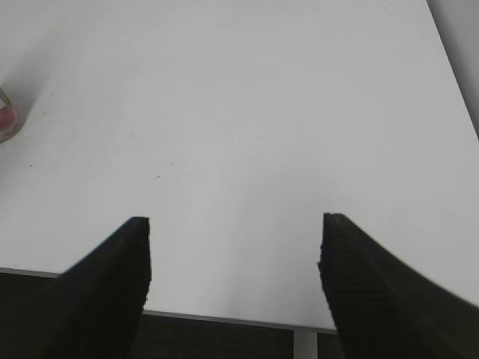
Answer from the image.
[request] Give the horizontal offset in the image from the fingertips to the bottle.
[reply] Left 23.9 cm.
[request] Still short of the bottle after the jaws advance 40 cm straight ahead? Yes or no?
[reply] No.
